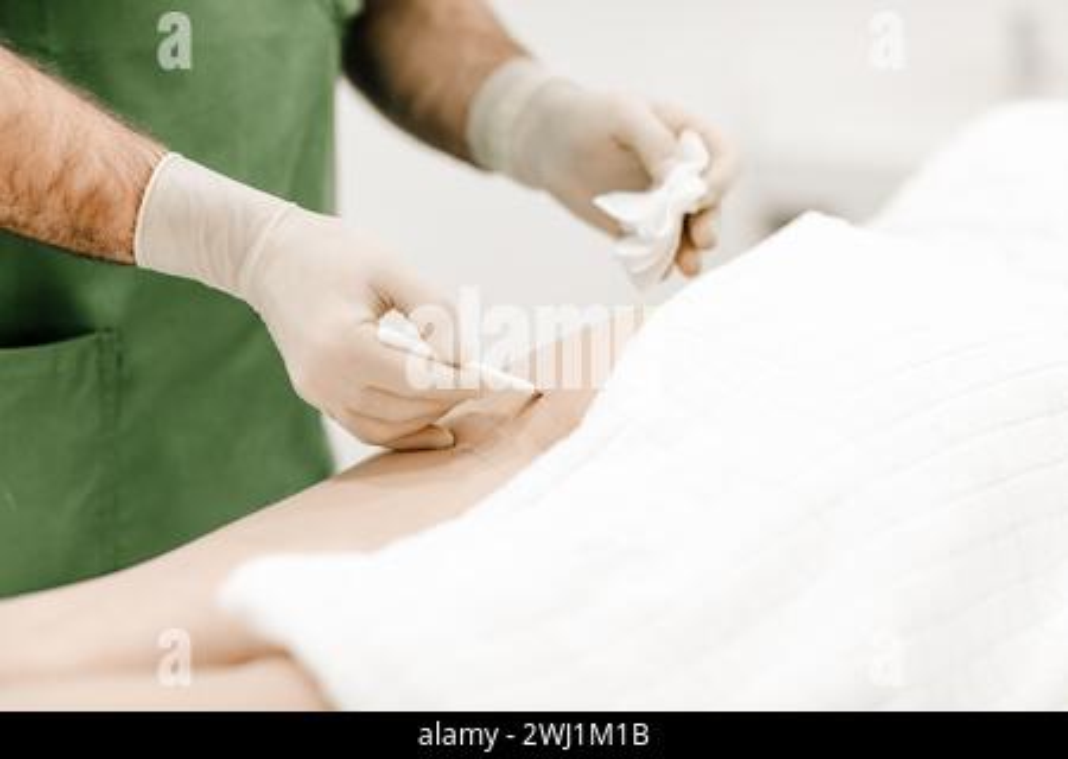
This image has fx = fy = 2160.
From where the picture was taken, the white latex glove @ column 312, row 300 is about 119.5 centimetres away.
